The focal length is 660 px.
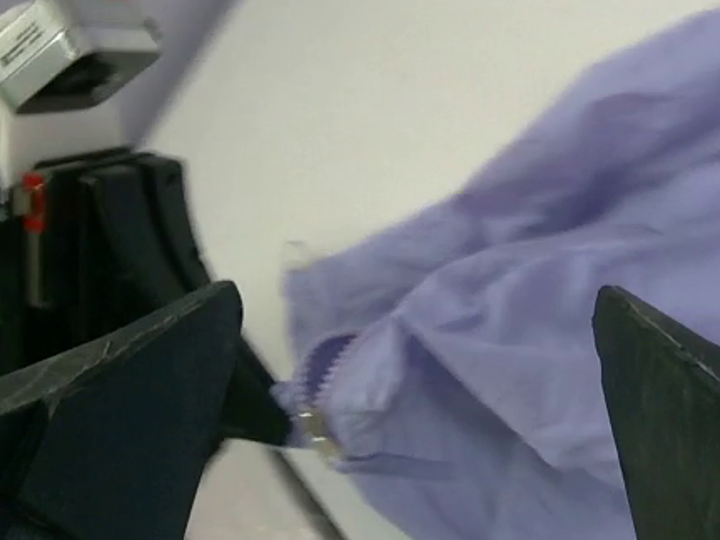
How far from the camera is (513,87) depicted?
0.43m

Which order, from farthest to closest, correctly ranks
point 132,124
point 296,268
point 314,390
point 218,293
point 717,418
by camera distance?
point 132,124 → point 296,268 → point 314,390 → point 218,293 → point 717,418

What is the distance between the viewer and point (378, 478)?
0.40m

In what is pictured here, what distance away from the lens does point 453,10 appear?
1.600 feet

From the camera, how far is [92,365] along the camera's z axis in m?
0.10

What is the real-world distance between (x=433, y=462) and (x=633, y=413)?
0.885 feet

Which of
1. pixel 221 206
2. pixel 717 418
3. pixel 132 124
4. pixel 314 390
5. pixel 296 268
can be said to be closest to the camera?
pixel 717 418

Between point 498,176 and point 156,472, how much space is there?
259 mm

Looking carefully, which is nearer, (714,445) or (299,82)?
(714,445)

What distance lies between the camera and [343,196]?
50.9 cm

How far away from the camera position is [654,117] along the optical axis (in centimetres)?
29.4

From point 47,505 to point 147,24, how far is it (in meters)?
0.20

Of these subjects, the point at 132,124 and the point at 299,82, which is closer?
the point at 299,82

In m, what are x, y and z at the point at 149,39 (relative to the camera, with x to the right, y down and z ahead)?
(-0.075, -0.082, 0.237)

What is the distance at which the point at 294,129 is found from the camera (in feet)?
1.89

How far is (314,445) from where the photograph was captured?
261 millimetres

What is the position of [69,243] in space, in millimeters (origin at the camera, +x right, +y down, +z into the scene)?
(-101, -10, 242)

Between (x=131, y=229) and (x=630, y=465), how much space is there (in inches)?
7.36

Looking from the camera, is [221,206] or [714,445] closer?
[714,445]

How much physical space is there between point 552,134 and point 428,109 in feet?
0.58

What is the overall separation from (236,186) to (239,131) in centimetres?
6.1

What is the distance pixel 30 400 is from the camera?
8.7 centimetres

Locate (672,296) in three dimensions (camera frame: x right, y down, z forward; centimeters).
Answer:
(14.1, 1.3, 28.6)
